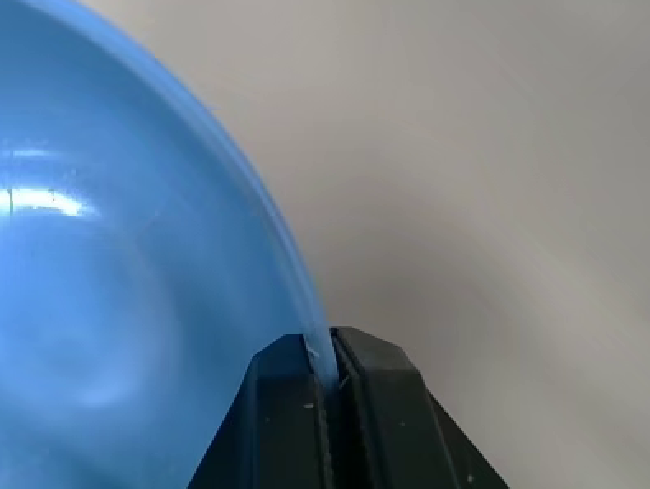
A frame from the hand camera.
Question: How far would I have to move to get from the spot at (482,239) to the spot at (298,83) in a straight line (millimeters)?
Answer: 70 millimeters

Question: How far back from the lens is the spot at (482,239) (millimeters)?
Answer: 150 millimeters

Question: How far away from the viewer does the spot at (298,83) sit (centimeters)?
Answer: 18.5 centimeters

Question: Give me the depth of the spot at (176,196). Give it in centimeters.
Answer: 11.3 centimeters

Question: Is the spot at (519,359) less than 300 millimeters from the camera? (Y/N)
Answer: Y

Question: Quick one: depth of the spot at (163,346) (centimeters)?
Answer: 12.5 centimeters

